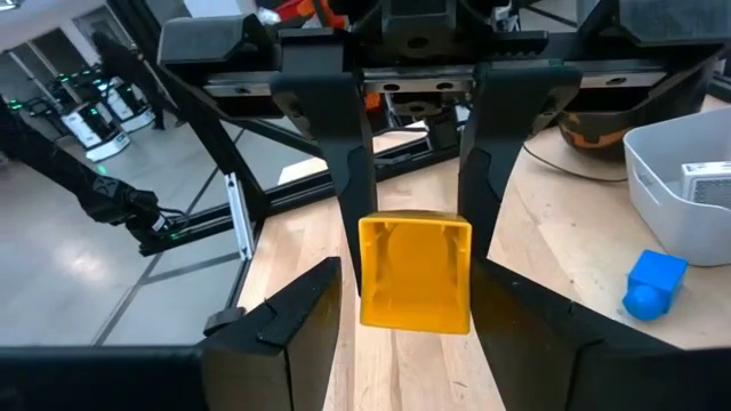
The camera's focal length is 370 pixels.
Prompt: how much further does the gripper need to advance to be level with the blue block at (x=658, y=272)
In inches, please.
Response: 7.0 inches

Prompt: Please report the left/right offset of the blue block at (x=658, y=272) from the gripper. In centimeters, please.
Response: 23.8 centimeters right

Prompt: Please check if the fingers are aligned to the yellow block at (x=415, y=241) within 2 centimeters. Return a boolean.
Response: true

